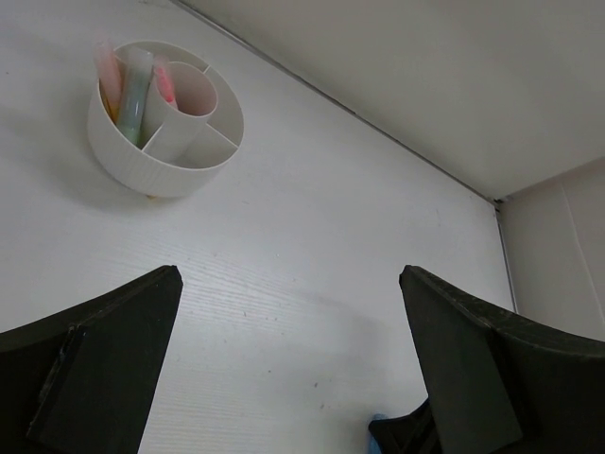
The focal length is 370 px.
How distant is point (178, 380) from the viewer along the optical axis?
373mm

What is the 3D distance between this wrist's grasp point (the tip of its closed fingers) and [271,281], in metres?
0.336

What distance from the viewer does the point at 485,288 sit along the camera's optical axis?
804mm

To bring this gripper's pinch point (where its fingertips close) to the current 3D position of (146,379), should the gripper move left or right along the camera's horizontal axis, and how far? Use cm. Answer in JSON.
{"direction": "left", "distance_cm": 4.5}

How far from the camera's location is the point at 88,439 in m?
0.088

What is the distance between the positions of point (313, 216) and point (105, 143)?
0.990ft

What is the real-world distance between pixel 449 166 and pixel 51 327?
901 mm

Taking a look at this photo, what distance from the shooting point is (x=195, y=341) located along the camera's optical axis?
0.397 metres

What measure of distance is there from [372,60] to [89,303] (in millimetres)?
637

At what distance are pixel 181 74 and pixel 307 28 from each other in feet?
1.009

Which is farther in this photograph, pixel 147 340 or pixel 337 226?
pixel 337 226

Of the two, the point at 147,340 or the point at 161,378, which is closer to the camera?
the point at 147,340

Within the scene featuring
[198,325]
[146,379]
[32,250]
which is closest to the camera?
[146,379]

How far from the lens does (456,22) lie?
55.8cm

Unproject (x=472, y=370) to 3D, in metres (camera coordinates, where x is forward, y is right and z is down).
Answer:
(0.089, 0.040, 0.033)

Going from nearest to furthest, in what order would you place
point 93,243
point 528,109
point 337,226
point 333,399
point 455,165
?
point 93,243, point 333,399, point 337,226, point 528,109, point 455,165

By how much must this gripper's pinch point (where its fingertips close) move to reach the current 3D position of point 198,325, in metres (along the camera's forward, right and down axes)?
(0.255, -0.112, 0.086)

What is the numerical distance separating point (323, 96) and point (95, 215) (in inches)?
17.94

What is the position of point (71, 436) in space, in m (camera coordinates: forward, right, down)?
(0.082, -0.052, 0.046)

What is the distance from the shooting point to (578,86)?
64.8 centimetres

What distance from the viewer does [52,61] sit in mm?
402

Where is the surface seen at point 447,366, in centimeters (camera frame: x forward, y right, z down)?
(10.3, 4.0, 3.8)

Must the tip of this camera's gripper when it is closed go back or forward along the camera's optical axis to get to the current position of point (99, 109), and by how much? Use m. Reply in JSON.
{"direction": "forward", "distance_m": 0.178}

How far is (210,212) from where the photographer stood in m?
0.459

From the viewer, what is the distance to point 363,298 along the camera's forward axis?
0.570 m

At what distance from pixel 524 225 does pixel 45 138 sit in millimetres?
1029
